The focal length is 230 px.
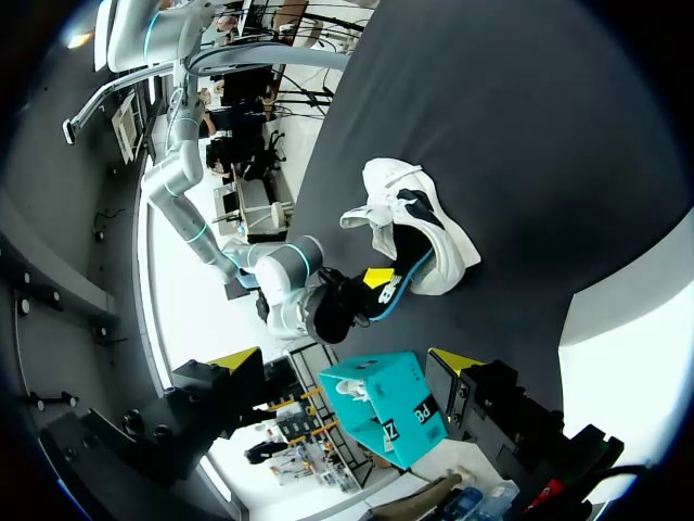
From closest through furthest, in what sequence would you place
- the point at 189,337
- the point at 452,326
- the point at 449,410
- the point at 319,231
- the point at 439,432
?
the point at 449,410
the point at 452,326
the point at 439,432
the point at 319,231
the point at 189,337

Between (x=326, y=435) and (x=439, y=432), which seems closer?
(x=439, y=432)

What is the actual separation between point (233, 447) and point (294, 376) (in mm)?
1595

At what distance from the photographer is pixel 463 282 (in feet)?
1.174

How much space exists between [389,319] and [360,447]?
11.394 feet

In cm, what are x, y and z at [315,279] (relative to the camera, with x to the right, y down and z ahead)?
(-13.1, 5.9, 99.1)

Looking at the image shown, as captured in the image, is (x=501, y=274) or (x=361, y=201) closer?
(x=501, y=274)

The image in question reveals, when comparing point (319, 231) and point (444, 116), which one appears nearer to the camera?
point (444, 116)

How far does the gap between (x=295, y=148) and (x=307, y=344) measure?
2.807 meters

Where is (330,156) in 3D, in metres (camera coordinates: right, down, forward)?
(-0.043, -0.318, 0.615)

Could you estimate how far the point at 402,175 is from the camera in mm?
364

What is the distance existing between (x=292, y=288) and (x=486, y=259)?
39.3 cm

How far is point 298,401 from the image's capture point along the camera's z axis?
6.690 ft

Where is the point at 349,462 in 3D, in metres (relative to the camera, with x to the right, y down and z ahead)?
(0.074, 3.160, 2.671)

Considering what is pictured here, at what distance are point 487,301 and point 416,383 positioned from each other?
288 mm

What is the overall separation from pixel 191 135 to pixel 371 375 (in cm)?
83.3

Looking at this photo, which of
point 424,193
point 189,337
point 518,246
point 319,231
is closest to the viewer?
point 518,246

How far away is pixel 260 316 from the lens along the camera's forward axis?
2950 mm

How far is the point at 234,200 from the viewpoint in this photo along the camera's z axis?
3.366 metres

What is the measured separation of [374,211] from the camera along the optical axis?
0.333 metres

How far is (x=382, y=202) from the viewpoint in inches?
14.50

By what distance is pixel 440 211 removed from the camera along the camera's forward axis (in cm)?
34.8

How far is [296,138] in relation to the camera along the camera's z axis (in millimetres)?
2574
